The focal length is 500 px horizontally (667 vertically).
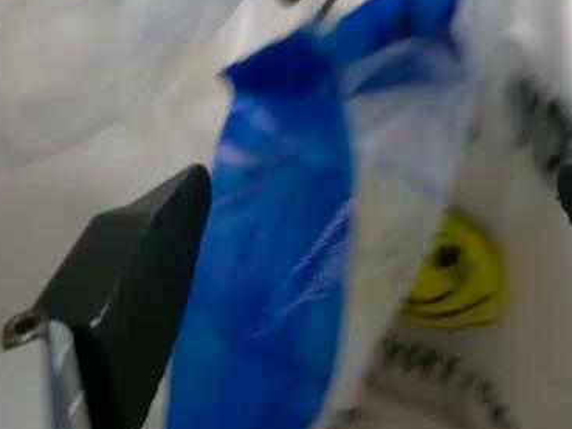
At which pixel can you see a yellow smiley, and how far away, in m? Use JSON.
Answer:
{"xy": [453, 268], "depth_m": 0.285}

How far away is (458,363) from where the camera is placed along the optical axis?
0.961 feet

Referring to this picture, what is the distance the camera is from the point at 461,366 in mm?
293

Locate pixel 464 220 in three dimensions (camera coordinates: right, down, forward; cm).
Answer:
(10.1, 0.3, 27.7)

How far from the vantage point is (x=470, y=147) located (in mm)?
269

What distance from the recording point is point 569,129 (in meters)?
0.228

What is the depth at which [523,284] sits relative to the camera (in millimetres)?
263

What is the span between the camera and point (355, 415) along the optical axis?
0.343 meters

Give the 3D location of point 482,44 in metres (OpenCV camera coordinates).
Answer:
(0.105, -0.068, 0.256)

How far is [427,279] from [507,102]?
8.9 centimetres

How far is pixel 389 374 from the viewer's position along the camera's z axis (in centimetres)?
31.8

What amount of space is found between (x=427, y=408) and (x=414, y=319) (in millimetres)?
45

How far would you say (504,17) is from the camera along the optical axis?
0.248m
